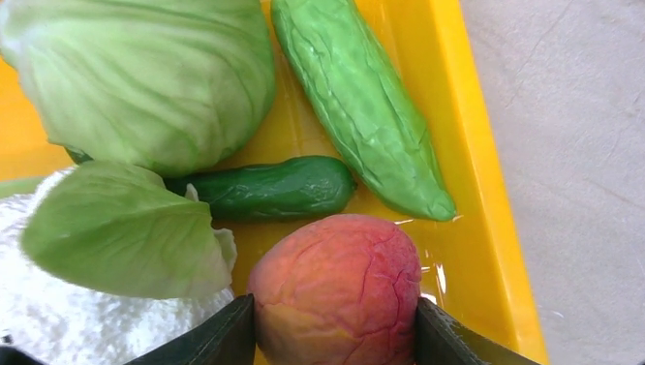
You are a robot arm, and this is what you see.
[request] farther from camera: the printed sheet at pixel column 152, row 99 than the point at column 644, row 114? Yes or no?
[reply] I don't see any printed sheet in this image.
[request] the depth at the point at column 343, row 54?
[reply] around 7.1 in
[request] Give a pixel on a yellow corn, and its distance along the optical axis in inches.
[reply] I don't see any yellow corn in this image.
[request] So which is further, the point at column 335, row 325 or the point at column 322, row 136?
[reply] the point at column 322, row 136
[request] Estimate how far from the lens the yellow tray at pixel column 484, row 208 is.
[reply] around 5.9 in
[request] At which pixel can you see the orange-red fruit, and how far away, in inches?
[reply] column 335, row 289, 4.5 in
